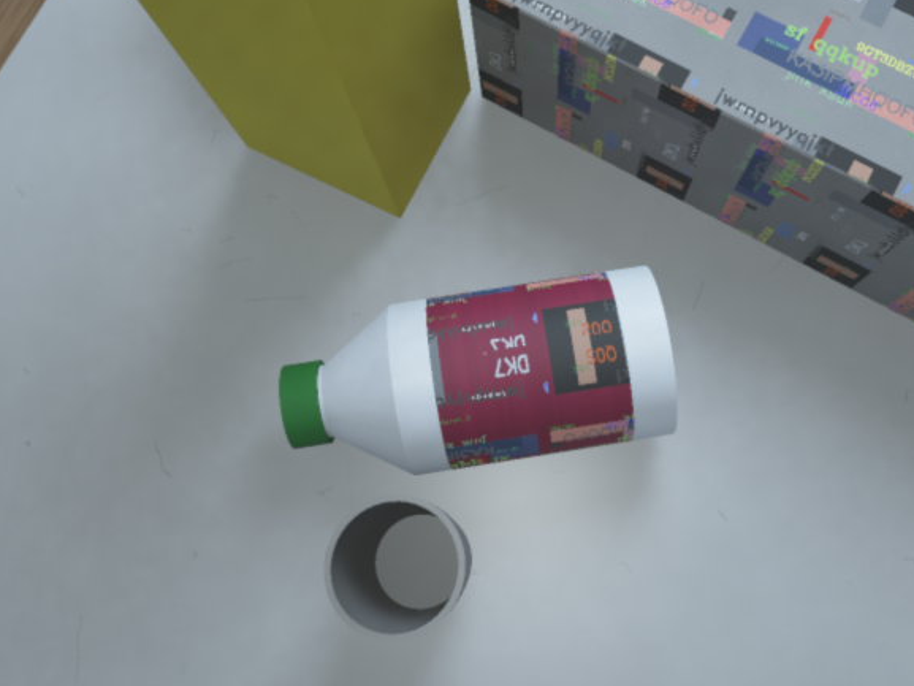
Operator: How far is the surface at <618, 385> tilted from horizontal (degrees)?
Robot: Approx. 28°
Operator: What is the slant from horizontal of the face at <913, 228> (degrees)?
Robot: Approx. 90°
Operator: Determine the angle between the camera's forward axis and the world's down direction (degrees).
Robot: Approx. 12°
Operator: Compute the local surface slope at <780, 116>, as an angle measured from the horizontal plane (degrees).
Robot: Approx. 0°
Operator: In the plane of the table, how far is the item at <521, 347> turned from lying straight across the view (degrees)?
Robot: Approx. 8°
